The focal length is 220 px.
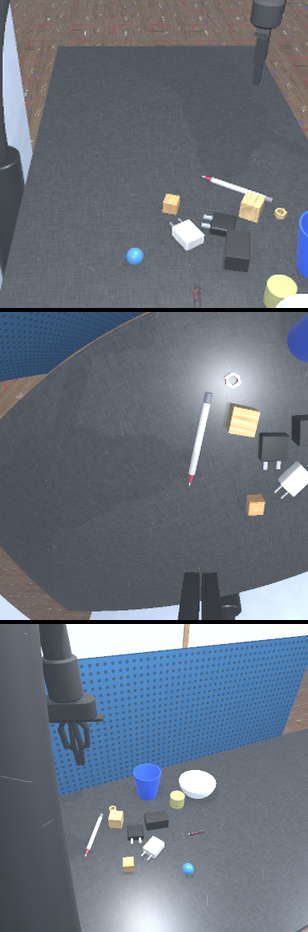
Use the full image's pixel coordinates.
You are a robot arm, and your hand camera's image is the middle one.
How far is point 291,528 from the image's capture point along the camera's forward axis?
1.142 feet

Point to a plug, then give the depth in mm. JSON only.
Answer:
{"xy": [273, 448], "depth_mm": 277}

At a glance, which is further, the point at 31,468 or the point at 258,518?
the point at 31,468

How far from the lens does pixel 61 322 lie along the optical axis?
60.1 centimetres

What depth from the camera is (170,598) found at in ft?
1.658

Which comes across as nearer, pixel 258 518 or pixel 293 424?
pixel 293 424

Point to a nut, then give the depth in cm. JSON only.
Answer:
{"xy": [233, 385], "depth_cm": 26.1}

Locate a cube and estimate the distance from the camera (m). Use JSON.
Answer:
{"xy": [242, 419], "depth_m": 0.254}

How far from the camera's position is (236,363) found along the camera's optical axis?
25.6 cm

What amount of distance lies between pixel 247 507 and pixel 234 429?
0.141 m

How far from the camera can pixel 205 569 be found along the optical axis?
43.2 cm

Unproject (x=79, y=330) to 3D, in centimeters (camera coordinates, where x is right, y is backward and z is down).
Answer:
(-33.8, -75.4, -55.4)

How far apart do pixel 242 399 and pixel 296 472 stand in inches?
5.50

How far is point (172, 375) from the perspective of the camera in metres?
0.281

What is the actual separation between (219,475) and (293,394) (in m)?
0.171

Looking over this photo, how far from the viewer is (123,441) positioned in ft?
1.106

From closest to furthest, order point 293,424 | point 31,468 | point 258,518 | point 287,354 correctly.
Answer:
point 287,354, point 293,424, point 258,518, point 31,468

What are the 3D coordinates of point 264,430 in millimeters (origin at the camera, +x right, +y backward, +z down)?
(161, -286, -55)

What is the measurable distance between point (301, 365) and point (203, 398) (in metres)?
0.155

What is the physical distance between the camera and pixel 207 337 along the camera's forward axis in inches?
9.82

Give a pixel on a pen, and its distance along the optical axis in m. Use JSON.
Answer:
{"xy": [200, 434], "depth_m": 0.299}
